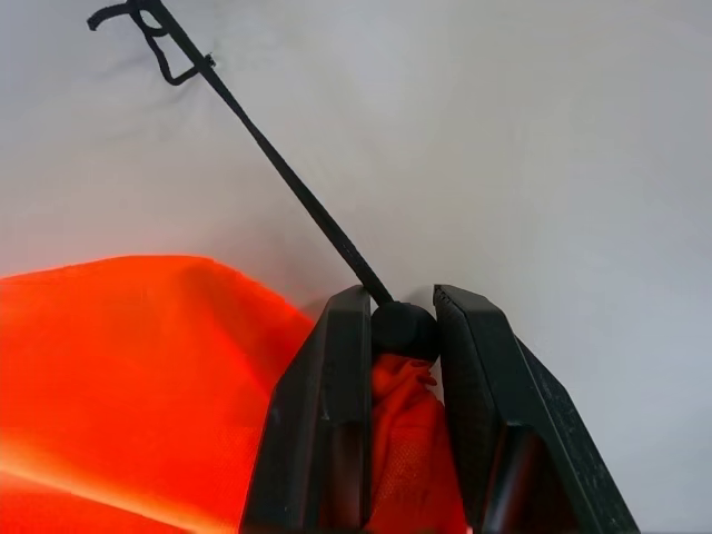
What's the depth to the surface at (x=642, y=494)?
8.5 centimeters
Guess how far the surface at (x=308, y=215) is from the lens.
11.2 centimeters
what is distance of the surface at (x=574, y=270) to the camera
10.0 centimeters
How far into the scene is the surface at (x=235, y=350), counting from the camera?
9.6 centimeters
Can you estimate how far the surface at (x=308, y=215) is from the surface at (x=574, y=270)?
6.5 centimeters
